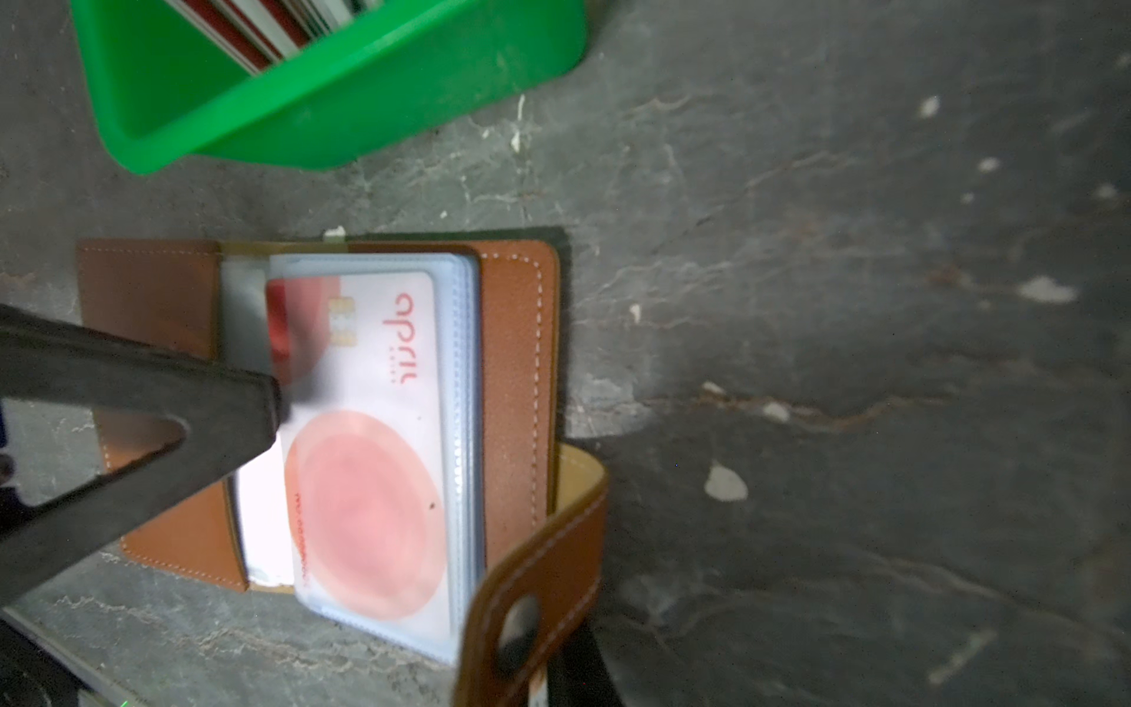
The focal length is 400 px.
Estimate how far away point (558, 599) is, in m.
0.071
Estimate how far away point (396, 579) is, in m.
0.101
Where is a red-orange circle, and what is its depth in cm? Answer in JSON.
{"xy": [363, 496], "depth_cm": 10.2}
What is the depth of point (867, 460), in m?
0.071
